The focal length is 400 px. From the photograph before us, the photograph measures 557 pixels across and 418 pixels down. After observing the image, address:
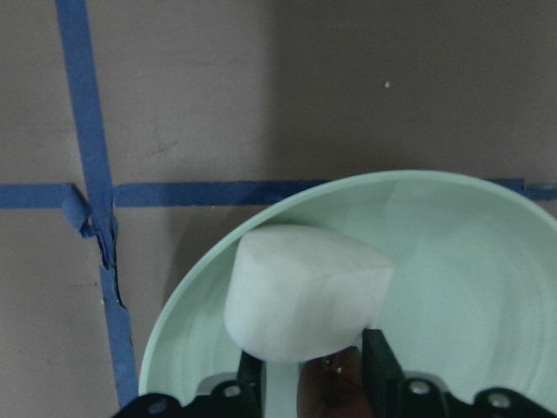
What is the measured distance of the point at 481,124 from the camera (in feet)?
0.536

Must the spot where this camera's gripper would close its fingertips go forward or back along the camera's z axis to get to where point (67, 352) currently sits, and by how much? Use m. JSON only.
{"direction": "forward", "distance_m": 0.020}

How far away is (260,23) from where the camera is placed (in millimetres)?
144

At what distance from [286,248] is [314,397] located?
6.4cm

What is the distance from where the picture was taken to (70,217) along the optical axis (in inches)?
6.31

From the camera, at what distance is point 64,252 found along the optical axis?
0.541 ft

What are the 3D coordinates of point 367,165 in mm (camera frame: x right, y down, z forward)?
(35, -18, 164)

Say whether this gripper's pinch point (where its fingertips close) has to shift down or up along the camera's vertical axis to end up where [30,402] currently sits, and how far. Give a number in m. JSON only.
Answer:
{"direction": "down", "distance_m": 0.032}

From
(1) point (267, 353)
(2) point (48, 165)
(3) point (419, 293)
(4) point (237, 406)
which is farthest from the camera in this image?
(3) point (419, 293)

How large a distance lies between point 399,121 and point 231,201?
0.074 m

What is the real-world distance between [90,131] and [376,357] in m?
0.130

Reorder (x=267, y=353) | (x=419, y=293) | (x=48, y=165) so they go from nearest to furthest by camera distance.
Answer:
(x=267, y=353), (x=48, y=165), (x=419, y=293)

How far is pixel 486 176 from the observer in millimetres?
171

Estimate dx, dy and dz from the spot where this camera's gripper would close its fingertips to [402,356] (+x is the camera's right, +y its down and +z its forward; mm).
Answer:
(45, 12, 32)

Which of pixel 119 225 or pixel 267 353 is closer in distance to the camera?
pixel 267 353

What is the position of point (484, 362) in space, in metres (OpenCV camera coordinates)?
(0.099, 0.074, 0.195)

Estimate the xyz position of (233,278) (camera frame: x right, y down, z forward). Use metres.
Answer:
(-0.016, 0.023, 0.139)

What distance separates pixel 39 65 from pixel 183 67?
0.050 metres

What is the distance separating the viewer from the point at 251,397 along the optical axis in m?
0.111

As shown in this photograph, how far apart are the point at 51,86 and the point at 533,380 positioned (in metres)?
0.244

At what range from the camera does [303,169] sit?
16.2cm

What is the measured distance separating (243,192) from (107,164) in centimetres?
5.3

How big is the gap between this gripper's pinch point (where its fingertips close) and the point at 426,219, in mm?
72

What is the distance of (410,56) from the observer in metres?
0.152

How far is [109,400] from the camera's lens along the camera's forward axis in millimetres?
191

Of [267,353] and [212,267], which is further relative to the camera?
[212,267]

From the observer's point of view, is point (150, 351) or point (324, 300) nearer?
point (324, 300)
